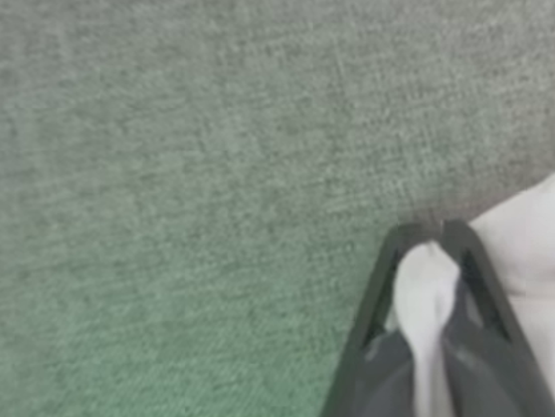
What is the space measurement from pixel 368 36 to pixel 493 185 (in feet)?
0.111

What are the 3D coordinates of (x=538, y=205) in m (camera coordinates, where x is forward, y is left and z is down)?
(0.099, -0.041, 0.000)

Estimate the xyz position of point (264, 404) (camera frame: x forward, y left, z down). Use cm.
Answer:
(11.8, 0.2, 3.3)

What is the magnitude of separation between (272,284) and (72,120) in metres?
0.043

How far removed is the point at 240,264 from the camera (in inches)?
4.60

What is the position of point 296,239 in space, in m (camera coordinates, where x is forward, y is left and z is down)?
(0.115, -0.003, 0.005)

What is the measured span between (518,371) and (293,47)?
67 millimetres

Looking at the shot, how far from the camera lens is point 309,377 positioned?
11.6 centimetres

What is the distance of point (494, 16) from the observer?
4.22 inches

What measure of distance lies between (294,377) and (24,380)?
1.75 inches

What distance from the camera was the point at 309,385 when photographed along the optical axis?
0.116 meters

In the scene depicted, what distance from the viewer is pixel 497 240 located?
0.331 ft

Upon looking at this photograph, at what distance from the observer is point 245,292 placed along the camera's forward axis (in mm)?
117

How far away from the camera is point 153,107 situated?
11.7 centimetres

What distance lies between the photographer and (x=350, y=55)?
111 mm

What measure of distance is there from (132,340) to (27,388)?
0.019 m

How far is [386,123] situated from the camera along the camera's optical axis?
0.365 ft
